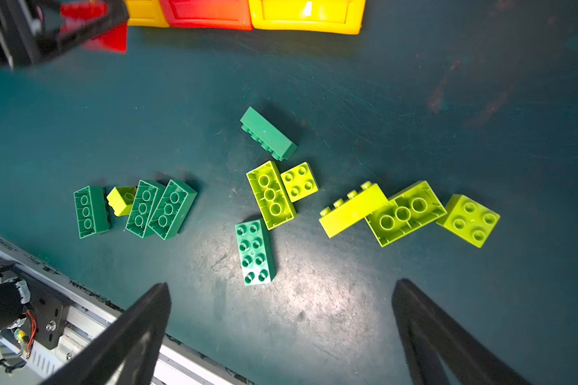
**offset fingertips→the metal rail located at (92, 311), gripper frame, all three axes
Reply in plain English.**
Estimate: 26.4 cm to the left, 23.0 cm down and 15.1 cm forward.

